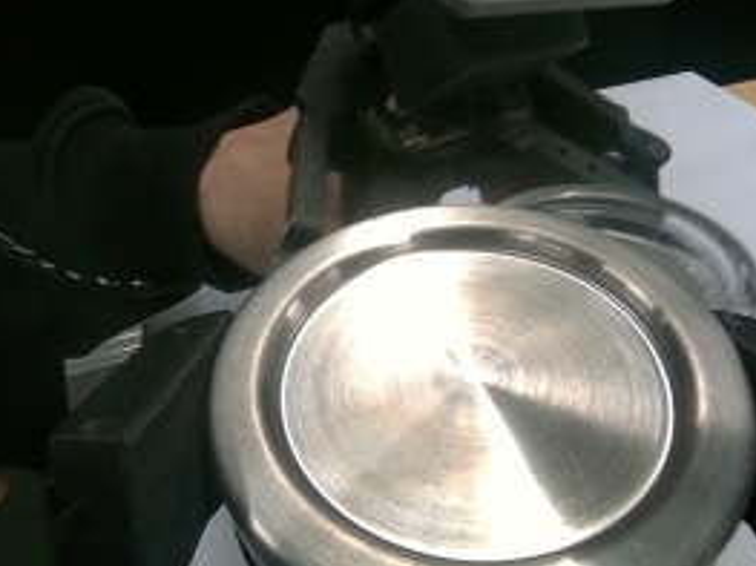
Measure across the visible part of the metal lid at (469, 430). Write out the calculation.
Physical size ≈ 6.4 cm
Edge pixels: (214, 430), (754, 430)
Size in the image = 754 − 214 = 540 px
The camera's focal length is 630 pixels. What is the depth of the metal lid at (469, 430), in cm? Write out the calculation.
Depth = focal length × physical size / size in the image = 630 × 6.4 / 540 = 7.5 cm
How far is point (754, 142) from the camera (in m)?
0.483
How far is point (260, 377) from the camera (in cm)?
7.8
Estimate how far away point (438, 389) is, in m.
0.078
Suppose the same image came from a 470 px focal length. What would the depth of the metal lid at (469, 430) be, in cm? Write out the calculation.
Depth = focal length × physical size / size in the image = 470 × 6.4 / 540 = 5.6 cm
